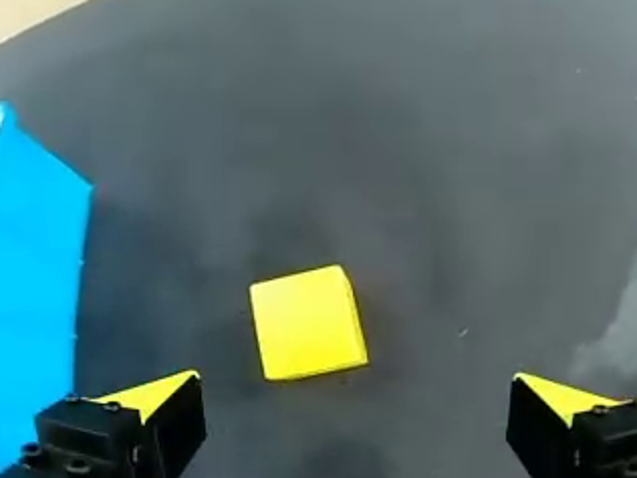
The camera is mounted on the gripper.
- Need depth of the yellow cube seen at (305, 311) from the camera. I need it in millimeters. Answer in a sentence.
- The estimated depth of the yellow cube seen at (305, 311) from the camera is 127 mm.
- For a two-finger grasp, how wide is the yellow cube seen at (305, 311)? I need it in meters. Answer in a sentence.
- Edge to edge, the yellow cube seen at (305, 311) spans 0.031 m.
